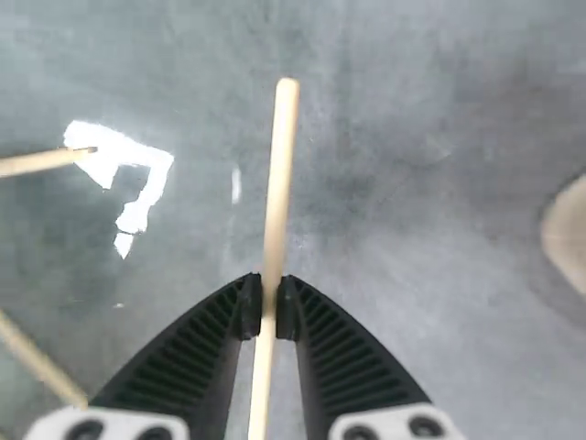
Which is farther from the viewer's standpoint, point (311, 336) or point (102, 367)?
point (102, 367)

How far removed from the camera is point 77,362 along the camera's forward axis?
17.9 centimetres

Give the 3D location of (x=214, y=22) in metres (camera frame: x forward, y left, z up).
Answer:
(0.129, 0.027, 0.062)

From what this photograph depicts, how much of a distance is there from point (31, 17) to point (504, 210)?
171 mm

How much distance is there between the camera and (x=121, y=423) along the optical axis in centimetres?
7.1

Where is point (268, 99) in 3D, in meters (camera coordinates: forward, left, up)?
(0.138, 0.011, 0.040)

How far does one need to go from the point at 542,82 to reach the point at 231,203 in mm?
112

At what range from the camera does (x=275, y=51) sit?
13.2 cm

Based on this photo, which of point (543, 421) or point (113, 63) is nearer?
point (113, 63)

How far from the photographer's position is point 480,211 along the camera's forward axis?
151 millimetres

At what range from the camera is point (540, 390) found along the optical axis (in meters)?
0.180

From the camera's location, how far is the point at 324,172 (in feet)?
0.481

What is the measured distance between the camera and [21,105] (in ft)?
0.458

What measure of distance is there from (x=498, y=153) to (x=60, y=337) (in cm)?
18.7

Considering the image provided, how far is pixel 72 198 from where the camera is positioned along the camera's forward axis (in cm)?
15.2

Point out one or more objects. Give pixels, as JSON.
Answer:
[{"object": "single chopstick", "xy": [276, 183]}]

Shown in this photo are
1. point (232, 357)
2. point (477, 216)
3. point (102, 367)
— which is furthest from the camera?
point (102, 367)

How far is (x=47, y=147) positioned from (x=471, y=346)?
0.180 metres
